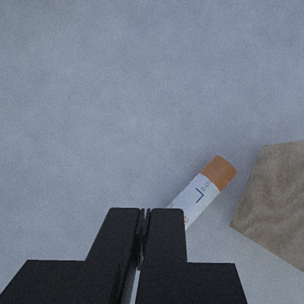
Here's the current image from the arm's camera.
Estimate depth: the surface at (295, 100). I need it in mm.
172 mm
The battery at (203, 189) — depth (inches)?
5.6 in
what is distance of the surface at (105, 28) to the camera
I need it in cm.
16.0 cm
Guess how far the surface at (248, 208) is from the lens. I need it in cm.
14.8 cm
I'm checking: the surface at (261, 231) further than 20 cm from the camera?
no
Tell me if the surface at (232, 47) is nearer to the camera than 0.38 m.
yes
